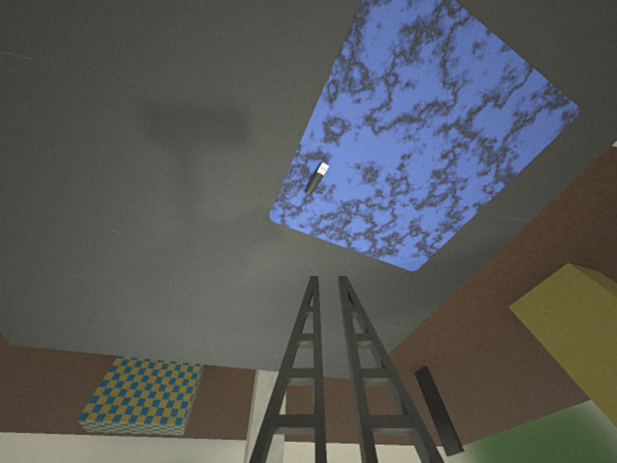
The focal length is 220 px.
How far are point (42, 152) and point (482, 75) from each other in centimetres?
44.9

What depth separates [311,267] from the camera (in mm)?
348

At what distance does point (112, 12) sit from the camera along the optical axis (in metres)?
0.175

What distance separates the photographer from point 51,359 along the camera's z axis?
1.751m

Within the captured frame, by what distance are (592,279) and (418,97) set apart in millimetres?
1809

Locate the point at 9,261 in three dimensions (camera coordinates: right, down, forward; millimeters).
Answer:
(-430, 44, 318)

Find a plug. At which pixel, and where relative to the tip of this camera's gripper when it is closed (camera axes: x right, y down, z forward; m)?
(316, 178), offset (-0.002, -0.085, 0.129)

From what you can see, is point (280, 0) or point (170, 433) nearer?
point (280, 0)

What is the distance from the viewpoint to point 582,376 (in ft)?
3.810

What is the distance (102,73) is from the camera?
0.646ft

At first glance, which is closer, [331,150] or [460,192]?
[331,150]

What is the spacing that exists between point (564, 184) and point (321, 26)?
1.129 ft

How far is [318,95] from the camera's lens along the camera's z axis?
0.699 ft

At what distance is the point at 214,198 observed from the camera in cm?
27.2

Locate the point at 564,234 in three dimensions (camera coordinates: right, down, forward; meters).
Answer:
(1.378, 0.018, 1.193)

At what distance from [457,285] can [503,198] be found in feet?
0.553

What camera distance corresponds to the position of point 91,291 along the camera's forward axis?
1.185 ft

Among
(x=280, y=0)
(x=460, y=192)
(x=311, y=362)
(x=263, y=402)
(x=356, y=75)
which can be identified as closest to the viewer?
(x=280, y=0)
